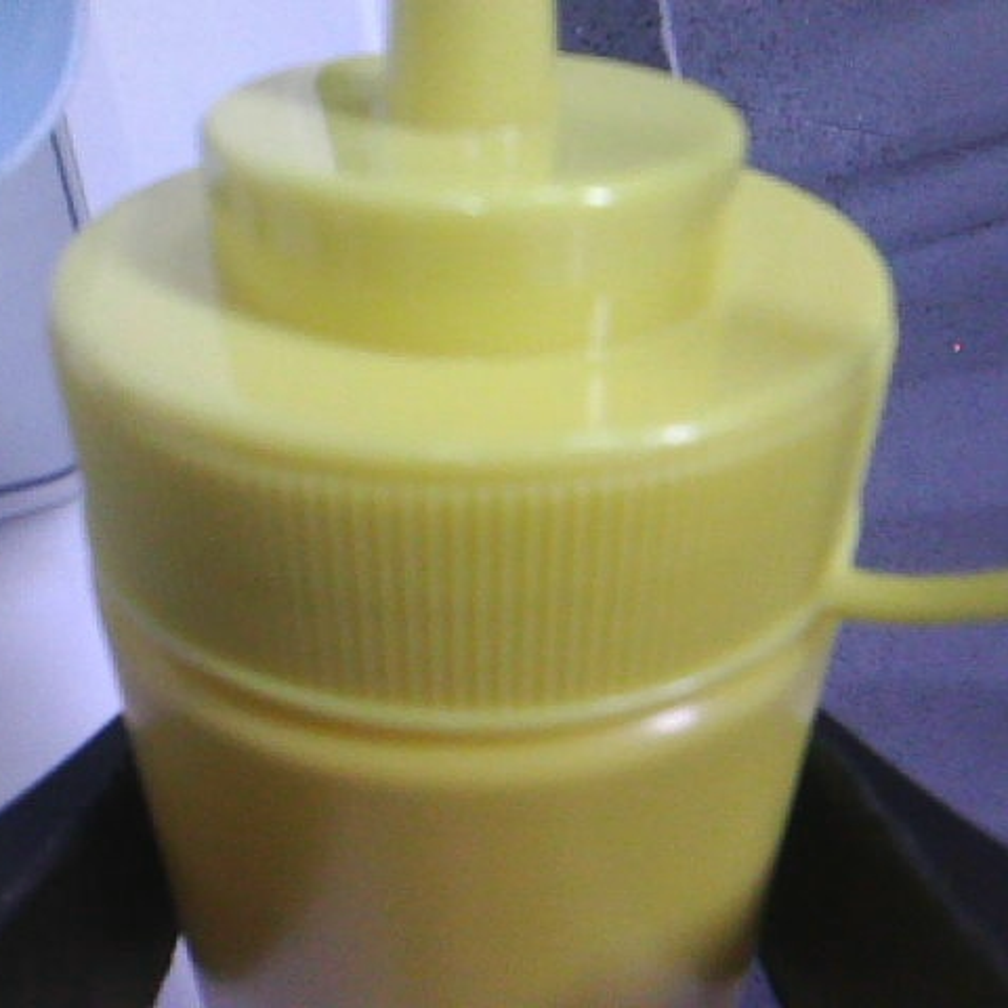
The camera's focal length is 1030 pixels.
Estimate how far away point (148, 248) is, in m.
0.072
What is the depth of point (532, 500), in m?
0.053
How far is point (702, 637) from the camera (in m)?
0.065
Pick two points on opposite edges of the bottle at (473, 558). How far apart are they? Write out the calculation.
Actual span ≈ 7.2 cm
Opposite edges: (121, 206), (771, 856)
Span in pixels = √((771 − 121)² + (856 − 206)²) = 919 px
